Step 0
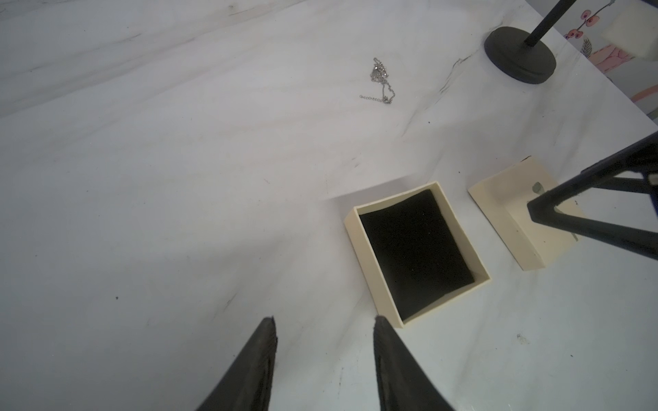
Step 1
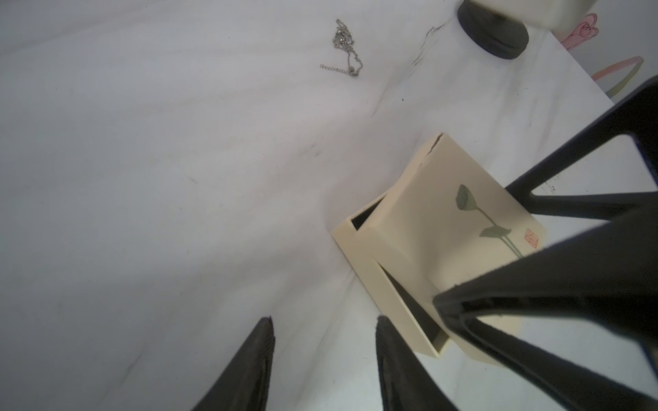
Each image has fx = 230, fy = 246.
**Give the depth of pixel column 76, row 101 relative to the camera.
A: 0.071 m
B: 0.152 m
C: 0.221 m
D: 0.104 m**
B

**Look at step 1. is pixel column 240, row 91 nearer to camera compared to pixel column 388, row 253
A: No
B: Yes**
A

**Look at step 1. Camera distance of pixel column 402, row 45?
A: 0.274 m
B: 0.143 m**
A

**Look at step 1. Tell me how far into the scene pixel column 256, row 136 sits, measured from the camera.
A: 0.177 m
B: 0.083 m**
A

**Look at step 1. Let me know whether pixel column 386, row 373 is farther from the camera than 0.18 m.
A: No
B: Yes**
A

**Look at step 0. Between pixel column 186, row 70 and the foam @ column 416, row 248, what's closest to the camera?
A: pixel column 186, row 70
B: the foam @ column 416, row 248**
B

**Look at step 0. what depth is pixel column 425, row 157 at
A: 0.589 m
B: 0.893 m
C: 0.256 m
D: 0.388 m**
C

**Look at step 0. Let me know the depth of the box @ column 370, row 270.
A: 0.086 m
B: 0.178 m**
B

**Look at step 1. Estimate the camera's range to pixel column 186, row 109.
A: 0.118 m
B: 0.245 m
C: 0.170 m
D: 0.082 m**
C

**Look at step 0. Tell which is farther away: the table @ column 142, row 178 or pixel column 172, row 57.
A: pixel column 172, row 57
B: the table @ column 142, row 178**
A

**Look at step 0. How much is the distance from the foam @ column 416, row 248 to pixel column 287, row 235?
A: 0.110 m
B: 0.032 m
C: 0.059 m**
A

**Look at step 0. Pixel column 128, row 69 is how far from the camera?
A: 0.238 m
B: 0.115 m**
A

